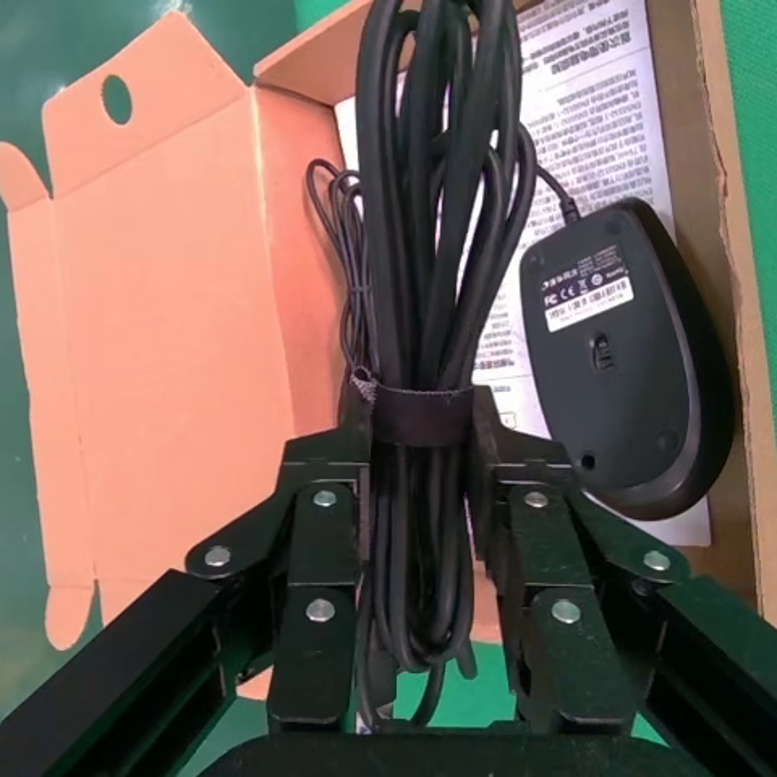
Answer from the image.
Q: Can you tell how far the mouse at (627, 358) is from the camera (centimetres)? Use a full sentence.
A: The z-distance from the camera to the mouse at (627, 358) is 22.8 cm.
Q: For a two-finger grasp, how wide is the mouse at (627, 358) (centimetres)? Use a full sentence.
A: A gripper closing on the mouse at (627, 358) needs an opening of about 6.1 cm.
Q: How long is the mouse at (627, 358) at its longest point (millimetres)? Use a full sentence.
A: From one end to the other, the mouse at (627, 358) is roughly 101 mm.
